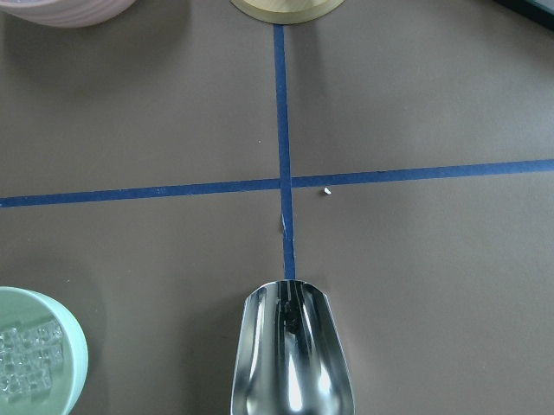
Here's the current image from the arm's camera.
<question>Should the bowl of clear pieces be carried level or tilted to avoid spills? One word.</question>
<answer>Level</answer>
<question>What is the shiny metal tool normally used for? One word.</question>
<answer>Scooping</answer>
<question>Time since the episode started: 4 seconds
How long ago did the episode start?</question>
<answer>The episode started 4 seconds ago.</answer>
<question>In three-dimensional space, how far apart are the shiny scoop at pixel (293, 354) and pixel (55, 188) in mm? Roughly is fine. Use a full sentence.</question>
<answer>The distance from the shiny scoop at pixel (293, 354) to pixel (55, 188) is 281 millimetres.</answer>
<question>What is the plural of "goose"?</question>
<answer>The plural of "goose" is "geese".</answer>
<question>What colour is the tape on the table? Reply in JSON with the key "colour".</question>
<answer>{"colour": "blue"}</answer>
